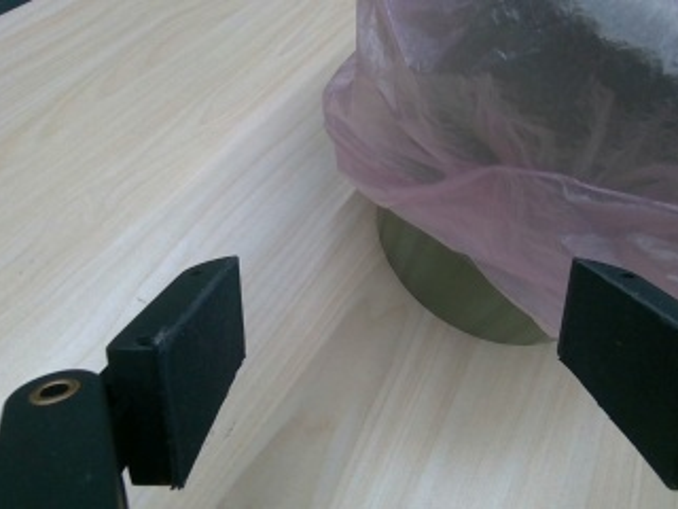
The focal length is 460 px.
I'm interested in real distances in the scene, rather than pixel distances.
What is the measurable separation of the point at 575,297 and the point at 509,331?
0.17 metres

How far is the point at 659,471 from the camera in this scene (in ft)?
0.23

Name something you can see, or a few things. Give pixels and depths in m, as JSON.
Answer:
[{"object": "pink bag", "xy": [592, 213], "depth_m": 0.126}]

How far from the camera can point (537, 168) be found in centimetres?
13.4

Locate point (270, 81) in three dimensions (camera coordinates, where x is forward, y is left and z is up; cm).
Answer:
(35.8, 5.3, 13.3)

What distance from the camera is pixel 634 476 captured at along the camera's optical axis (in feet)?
0.78

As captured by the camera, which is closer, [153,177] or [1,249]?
[1,249]

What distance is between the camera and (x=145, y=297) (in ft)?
0.83

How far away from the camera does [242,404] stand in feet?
0.76

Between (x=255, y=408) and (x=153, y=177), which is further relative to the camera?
(x=153, y=177)

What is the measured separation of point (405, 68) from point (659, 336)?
107mm

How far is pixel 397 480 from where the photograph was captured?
0.22 m

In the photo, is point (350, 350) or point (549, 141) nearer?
point (549, 141)

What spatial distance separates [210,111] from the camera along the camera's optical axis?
1.094 ft

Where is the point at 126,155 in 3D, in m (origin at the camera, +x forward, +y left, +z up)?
(0.303, 0.137, 0.063)

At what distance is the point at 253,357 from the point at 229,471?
5.6cm

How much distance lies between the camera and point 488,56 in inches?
4.80

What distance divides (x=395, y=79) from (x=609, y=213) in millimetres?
79
